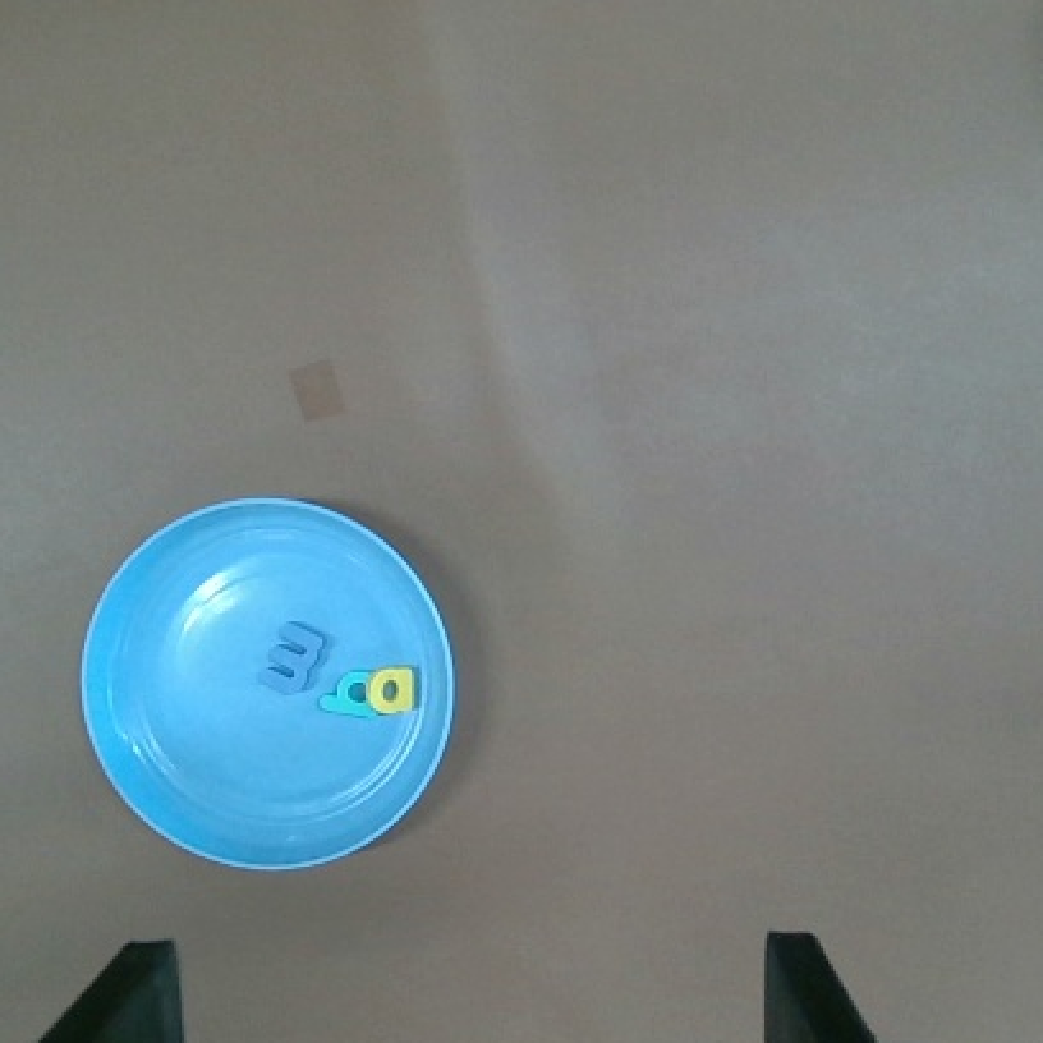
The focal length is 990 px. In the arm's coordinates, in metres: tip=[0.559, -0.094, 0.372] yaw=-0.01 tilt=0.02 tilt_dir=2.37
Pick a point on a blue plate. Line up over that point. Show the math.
Blue plate: pixel (262, 607)
Spot straight below the gripper: (533, 644)
Error right in the picture ~ -0.147 m
Error up in the picture ~ 0.025 m
Picture right, in the arm's axes = (cos(yaw), sin(yaw)) = (cos(-0.01), sin(-0.01)) = (1.000, -0.010)
Picture up, in the arm's axes = (-sin(yaw), cos(yaw)) = (0.010, 1.000)
Move = error right * picture right + error up * picture up = -0.147 * (1.000, -0.010) + 0.025 * (0.010, 1.000) = (-0.147, 0.026) m
Goal = tip + move = (0.559, -0.094) + (-0.147, 0.026) = (0.412, -0.068) m
Length of the move = sqrt((-0.147)**2 + 0.026**2) = 0.149 m
Lined up already (within 0.02 m)? 0.149 >= 0.02, so no
